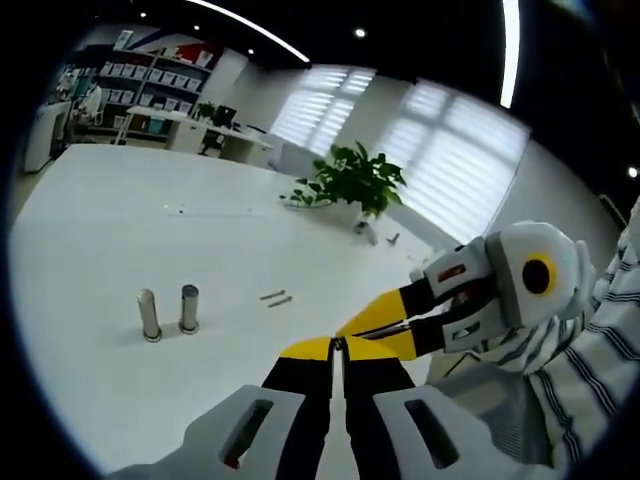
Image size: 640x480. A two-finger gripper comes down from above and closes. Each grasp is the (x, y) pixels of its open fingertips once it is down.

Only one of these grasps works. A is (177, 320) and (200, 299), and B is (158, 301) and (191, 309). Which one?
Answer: A

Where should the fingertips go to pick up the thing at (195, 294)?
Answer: [[172, 306], [205, 312]]

